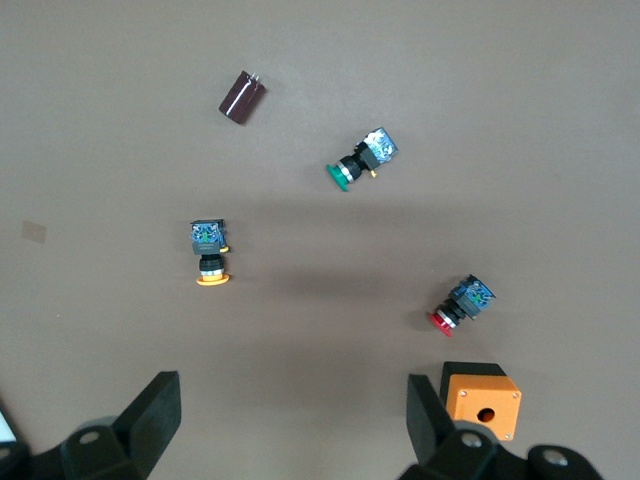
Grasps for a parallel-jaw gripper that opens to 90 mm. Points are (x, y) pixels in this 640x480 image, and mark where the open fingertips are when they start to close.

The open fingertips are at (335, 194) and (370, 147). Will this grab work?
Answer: No

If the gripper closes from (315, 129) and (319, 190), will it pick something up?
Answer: No

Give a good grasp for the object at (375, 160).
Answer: [[347, 140], [377, 182]]

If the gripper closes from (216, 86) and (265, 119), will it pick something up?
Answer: Yes

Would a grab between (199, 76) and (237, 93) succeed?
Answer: No

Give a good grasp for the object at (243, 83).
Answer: [[225, 85], [262, 112]]

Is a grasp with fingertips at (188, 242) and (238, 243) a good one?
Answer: Yes

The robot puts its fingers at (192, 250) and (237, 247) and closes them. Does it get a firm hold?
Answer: Yes

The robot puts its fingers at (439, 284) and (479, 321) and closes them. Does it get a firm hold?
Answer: Yes

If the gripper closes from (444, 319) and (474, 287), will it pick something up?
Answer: No

